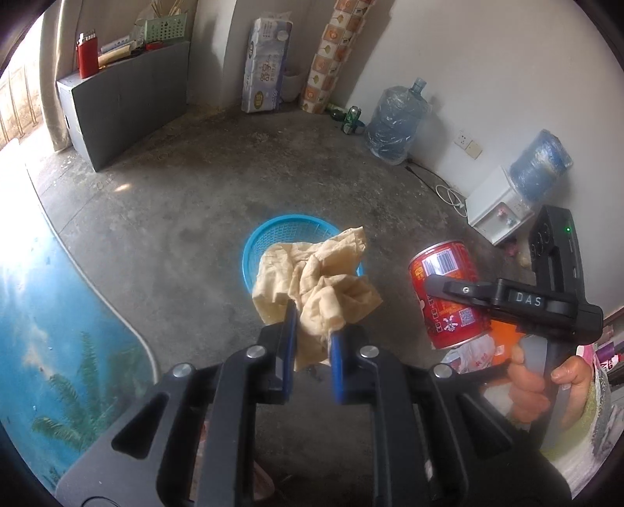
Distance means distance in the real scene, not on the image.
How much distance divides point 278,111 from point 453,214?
3.670 ft

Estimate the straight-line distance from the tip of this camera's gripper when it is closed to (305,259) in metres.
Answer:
0.03

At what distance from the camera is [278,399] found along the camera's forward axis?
0.227 ft

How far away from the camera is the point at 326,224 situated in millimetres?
551

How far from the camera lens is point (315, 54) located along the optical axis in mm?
978

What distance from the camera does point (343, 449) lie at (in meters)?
0.48

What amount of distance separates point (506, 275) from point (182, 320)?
1588mm

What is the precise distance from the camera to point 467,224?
1171 mm

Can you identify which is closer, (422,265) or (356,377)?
(356,377)

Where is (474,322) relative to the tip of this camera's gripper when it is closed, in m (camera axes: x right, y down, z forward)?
(0.132, 0.026, 0.029)

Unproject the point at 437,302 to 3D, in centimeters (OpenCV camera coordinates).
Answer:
(10.1, 4.3, 17.6)

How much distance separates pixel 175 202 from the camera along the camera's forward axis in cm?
69.9

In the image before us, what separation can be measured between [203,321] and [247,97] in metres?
1.04

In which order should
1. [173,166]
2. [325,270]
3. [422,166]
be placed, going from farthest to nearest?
[422,166] > [173,166] > [325,270]

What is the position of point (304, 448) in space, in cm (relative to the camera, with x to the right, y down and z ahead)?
(-2.4, 51.1, 45.6)

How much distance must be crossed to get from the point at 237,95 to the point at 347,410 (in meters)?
1.43

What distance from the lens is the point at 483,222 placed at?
3.677 ft

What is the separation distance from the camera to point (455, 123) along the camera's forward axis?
1.05 meters

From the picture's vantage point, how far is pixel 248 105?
3.334 ft

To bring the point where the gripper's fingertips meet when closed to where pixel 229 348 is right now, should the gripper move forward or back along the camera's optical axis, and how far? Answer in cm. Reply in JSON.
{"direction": "forward", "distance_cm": 41.3}

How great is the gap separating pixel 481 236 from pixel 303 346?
146.0 cm

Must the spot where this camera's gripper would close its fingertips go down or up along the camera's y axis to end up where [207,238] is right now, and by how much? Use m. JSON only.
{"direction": "up", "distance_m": 0.068}

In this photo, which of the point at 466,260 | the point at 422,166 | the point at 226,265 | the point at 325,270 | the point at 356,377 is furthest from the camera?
the point at 422,166

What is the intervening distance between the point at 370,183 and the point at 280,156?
0.42 meters

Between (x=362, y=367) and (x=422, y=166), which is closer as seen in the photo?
(x=362, y=367)

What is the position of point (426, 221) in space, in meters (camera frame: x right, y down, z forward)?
(0.525, -0.129, 1.037)

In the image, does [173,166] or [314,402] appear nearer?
[314,402]
